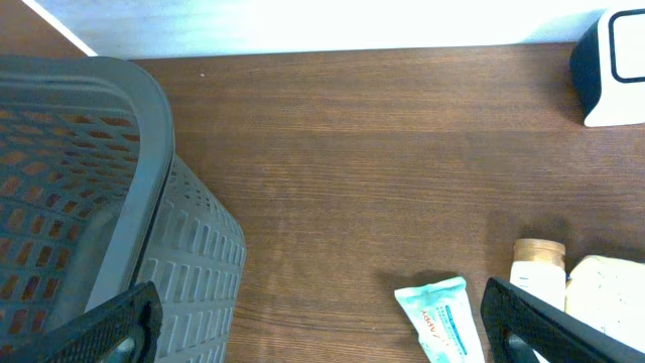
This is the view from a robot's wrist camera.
Which way, up or down in its own camera frame, should the end effector shift to point directly at the green wipes pack?
Options: down | up
Answer: down
Fingertips to the grey perforated plastic basket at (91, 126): how far?
Options: 17.2 cm | 41.1 cm | 26.6 cm | 11.1 cm
Answer: 26.6 cm
How far sideways must you move the gripper to be aligned with the green wipes pack?
Options: right: 12.3 cm | left: 12.3 cm
Answer: right: 12.3 cm
Estimate the camera's range to the green wipes pack.
Options: 68.8 cm | 36.0 cm
Answer: 36.0 cm
